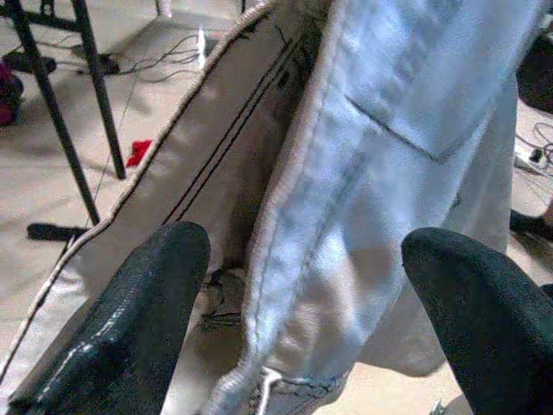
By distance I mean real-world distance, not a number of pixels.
> Measure the straight-line distance from the spot at (x=149, y=300) to the spot at (x=206, y=235).
about 41mm
> Measure the straight-line distance from the spot at (x=538, y=328) to the spot at (x=487, y=284).
about 12mm
> Measure the straight-line distance from the spot at (x=117, y=303) to the spot at (x=471, y=242).
about 78mm
